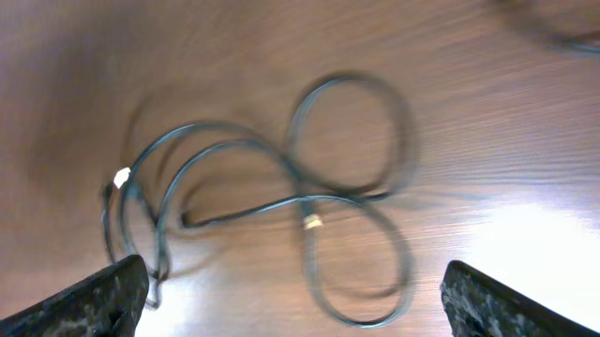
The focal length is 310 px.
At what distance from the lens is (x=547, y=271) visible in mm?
255

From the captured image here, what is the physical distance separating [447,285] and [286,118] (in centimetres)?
22.5

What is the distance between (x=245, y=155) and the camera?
31.5 cm

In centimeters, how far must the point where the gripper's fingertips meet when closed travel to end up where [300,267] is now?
23.9

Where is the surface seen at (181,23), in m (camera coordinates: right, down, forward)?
(-0.117, -0.145, 0.306)

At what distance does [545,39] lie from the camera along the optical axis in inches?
8.83

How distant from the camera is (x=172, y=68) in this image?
0.32 m

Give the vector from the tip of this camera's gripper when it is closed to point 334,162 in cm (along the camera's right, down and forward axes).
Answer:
(3.5, -3.9, 19.4)

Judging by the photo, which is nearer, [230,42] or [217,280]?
[230,42]

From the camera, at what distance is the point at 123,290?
0.08 meters

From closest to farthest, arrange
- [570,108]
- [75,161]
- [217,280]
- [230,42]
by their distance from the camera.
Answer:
[570,108], [230,42], [217,280], [75,161]

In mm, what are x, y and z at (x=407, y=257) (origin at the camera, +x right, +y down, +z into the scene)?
(104, 86, 287)

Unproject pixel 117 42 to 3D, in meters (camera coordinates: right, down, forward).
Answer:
(-0.198, -0.138, 0.332)

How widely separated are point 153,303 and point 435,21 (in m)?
0.45

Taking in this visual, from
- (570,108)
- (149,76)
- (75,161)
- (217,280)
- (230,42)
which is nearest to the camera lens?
(570,108)

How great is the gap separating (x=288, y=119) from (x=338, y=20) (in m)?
0.10

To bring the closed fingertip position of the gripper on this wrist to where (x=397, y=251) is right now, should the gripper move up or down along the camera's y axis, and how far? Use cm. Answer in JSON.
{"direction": "down", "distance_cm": 4.5}

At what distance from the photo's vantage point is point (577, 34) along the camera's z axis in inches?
8.60

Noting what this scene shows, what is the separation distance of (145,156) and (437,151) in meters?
0.31

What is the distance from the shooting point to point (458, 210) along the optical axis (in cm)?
26.5

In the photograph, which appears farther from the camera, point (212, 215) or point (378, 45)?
point (212, 215)

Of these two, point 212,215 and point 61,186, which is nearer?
point 212,215

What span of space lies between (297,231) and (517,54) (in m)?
0.24

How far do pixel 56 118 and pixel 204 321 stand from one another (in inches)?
12.49

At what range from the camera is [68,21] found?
345 mm

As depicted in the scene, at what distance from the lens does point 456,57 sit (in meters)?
0.24

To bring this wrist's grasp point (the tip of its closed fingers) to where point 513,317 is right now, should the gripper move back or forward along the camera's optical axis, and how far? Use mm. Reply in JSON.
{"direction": "back", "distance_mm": 28}
